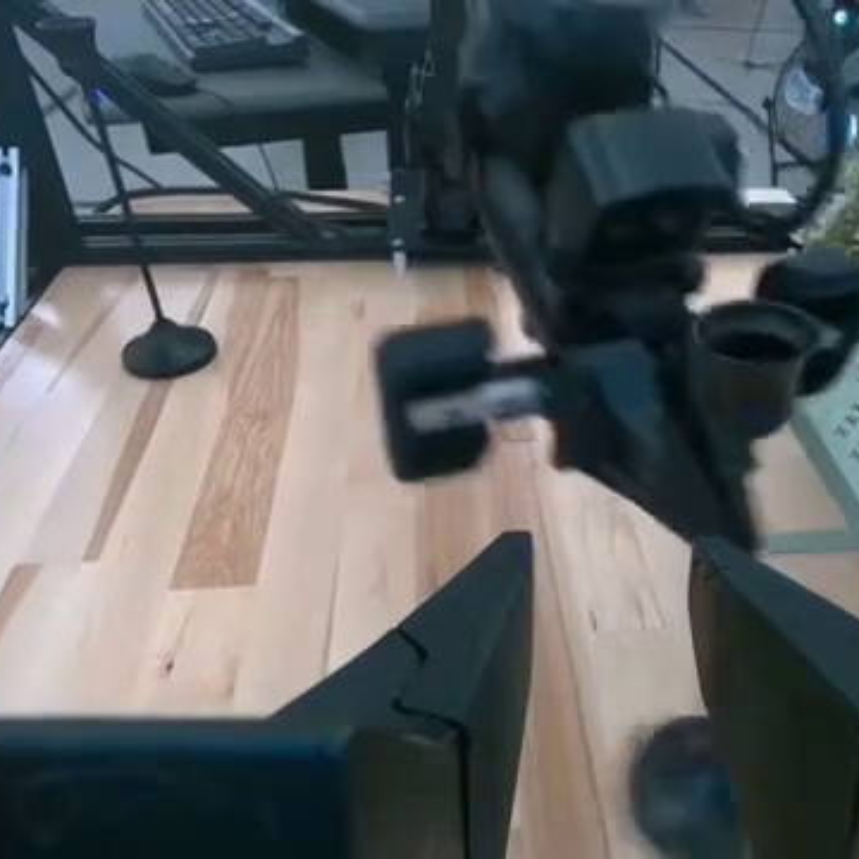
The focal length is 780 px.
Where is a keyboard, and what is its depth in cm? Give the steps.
Pixel: (223, 34)
Edge pixels: (161, 35), (301, 35)
Span in pixels = 301 - 161 = 140 px
Physical span ≈ 18.0 cm
Distance from the camera = focal length * physical span / span in pixels = 780 * 18.0 / 140 = 100.3 cm
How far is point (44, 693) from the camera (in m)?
0.356
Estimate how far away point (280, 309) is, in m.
0.642
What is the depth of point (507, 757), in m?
0.081
